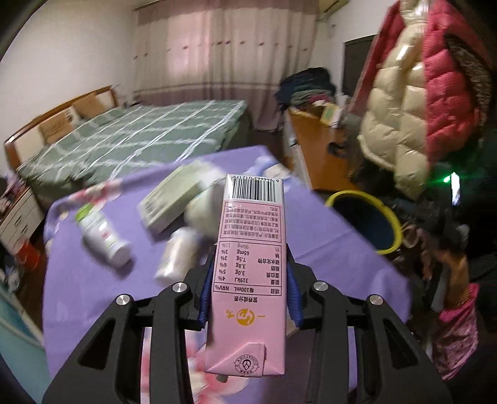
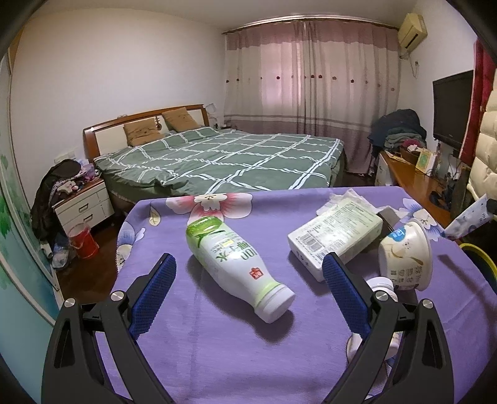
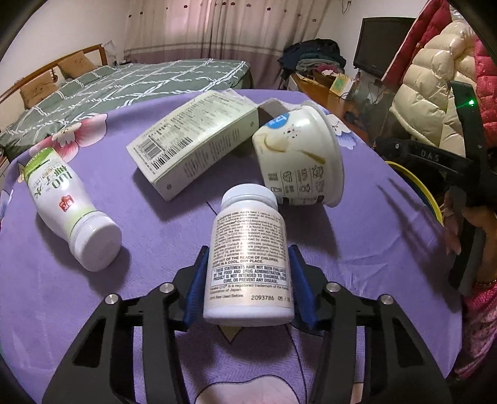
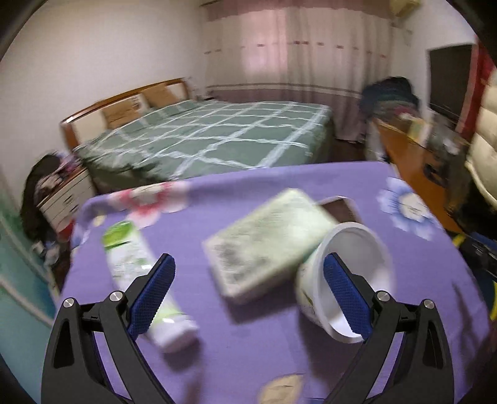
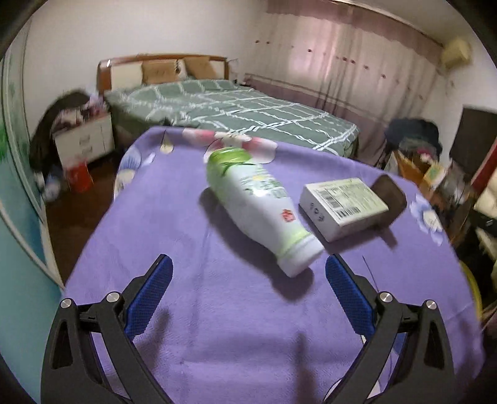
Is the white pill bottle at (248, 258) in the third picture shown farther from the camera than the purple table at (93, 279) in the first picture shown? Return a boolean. False
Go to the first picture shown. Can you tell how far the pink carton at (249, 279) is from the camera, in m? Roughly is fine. 0.1 metres
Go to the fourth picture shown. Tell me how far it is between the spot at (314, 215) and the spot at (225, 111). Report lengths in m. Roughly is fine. 1.8 metres
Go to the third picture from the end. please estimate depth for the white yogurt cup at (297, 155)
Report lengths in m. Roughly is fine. 0.1 metres
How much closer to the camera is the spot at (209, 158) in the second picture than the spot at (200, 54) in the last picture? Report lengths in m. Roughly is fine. 0.6 metres
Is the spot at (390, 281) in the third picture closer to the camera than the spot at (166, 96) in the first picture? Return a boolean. True
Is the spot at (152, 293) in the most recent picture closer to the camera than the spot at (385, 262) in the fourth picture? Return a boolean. True
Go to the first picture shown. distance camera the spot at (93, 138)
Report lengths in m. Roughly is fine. 1.3 metres
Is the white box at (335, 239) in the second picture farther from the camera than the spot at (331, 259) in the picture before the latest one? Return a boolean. True
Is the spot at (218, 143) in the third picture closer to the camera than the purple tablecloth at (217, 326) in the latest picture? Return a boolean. False
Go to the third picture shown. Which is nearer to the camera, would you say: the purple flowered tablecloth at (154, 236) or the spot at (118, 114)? The purple flowered tablecloth at (154, 236)
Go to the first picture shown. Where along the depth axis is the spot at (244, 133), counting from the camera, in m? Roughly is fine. 1.8 metres
